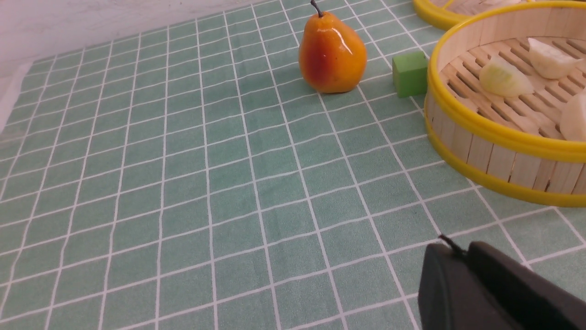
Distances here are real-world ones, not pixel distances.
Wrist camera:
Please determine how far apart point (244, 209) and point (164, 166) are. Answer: ~4.9 inches.
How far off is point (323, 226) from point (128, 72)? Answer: ~17.0 inches.
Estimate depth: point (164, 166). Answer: ~17.9 inches.
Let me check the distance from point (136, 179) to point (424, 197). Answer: ~11.7 inches.
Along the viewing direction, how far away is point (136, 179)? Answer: ~17.7 inches.
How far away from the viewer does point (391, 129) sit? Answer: ~16.8 inches.
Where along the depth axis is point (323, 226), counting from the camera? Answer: ~14.1 inches.
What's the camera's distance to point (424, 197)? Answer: ~14.1 inches.
